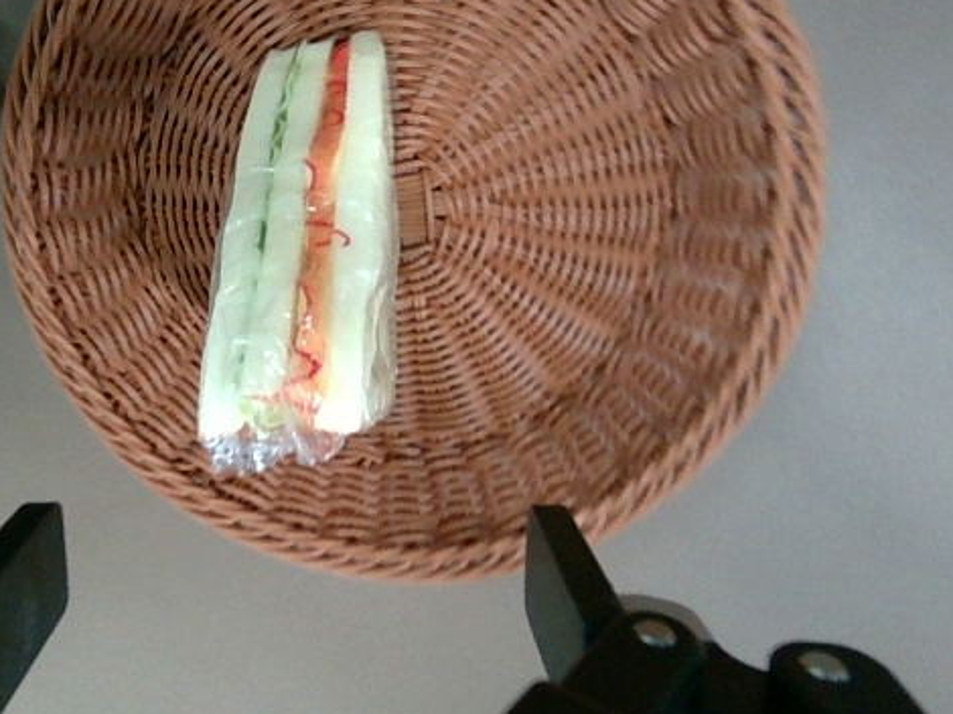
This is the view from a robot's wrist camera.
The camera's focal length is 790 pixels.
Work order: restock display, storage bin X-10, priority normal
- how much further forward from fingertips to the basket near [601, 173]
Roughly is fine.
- Along the tool axis, the basket near [601, 173] sits beyond the tool tip by 16 centimeters.
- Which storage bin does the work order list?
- X-10
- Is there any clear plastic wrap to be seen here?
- Yes, there is.
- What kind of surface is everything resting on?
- A plain grey surface
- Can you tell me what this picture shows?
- A plastic-wrapped sandwich lies in a round brown wicker basket on a grey surface, with black gripper fingers at the bottom edge.
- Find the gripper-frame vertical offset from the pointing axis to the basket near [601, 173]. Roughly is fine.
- In the gripper frame, the vertical correction needed to align with the basket near [601, 173] is 6 centimeters up.
